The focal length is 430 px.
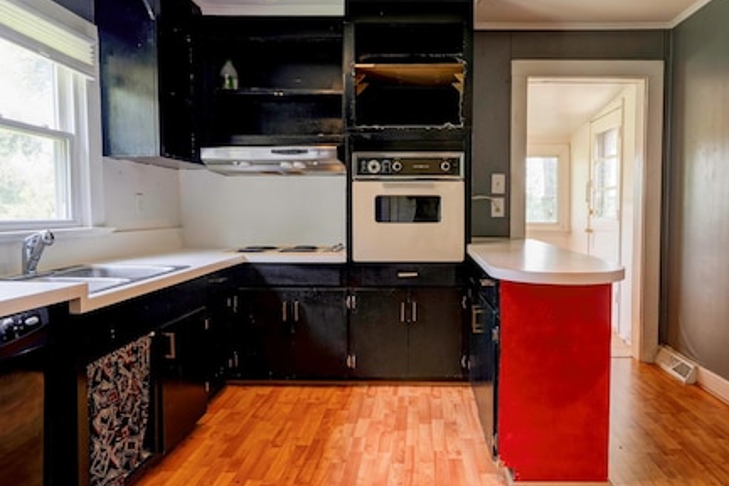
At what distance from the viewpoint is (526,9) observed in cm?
275

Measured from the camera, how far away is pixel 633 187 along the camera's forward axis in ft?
10.0

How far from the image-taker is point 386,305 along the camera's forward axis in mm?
2767

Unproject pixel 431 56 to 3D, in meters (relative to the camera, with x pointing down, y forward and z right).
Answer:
(-1.15, 2.56, 0.43)

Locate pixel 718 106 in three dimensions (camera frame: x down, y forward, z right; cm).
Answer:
(-85, 240, 221)

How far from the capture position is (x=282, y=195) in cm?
329

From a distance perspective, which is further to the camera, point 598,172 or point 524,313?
point 598,172

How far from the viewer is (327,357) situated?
2822mm

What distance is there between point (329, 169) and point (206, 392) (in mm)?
1568

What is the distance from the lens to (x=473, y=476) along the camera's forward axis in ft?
6.02

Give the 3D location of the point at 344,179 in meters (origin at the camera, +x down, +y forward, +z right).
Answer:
(-0.48, 3.20, -0.13)

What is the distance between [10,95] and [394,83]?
78.8 inches

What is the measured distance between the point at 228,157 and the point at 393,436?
1.96m

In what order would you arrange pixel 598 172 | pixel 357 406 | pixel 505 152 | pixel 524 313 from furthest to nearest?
1. pixel 598 172
2. pixel 505 152
3. pixel 357 406
4. pixel 524 313

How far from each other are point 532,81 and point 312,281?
2.16 metres

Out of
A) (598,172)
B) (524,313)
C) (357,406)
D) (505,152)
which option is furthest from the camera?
(598,172)

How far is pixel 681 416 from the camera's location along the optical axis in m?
2.23

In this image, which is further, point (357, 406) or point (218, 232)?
point (218, 232)

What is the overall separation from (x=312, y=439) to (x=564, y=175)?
448cm

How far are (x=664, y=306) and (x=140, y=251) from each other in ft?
12.0

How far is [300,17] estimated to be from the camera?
9.49 ft

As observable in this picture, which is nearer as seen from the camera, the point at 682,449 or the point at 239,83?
the point at 682,449

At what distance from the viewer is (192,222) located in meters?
3.36
